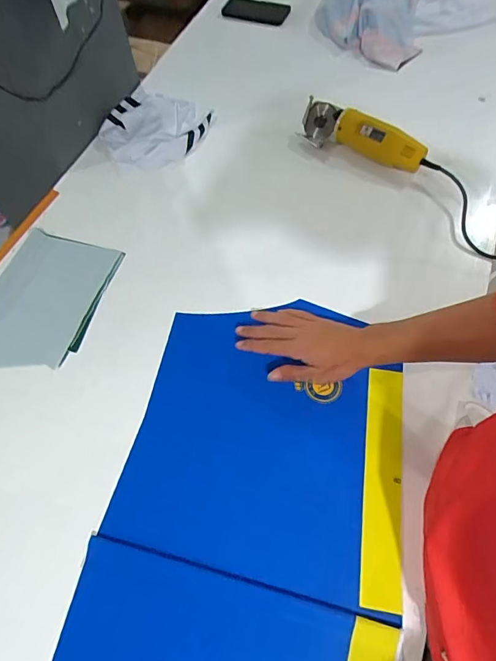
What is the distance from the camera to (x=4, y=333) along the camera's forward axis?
0.67 meters

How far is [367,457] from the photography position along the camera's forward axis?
546mm

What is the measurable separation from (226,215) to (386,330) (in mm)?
350

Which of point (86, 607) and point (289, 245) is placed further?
point (289, 245)

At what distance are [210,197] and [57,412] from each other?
1.451 ft

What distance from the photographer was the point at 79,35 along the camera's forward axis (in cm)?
79.9

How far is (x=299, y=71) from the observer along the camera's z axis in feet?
3.59

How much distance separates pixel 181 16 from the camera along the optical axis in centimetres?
157.5

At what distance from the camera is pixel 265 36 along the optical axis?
41.43 inches

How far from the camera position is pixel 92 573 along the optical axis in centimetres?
48.5

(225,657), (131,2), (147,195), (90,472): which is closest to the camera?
(225,657)

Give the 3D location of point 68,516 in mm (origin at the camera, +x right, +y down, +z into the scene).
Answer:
(-232, 240, 542)

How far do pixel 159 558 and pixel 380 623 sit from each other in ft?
0.82

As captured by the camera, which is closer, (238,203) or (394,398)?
(394,398)

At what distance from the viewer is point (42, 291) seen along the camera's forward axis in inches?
27.01

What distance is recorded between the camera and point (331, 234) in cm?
72.2

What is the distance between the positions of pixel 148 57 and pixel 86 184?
2.387ft

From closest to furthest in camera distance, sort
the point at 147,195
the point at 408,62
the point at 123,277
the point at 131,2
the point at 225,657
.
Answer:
the point at 225,657 → the point at 123,277 → the point at 147,195 → the point at 408,62 → the point at 131,2

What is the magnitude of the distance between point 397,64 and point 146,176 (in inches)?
24.08

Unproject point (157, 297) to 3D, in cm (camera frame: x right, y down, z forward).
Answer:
(-14.6, -5.4, 67.6)

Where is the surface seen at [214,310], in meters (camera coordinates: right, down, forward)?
(-0.052, -0.031, 0.656)

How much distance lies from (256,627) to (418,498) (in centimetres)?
23.7
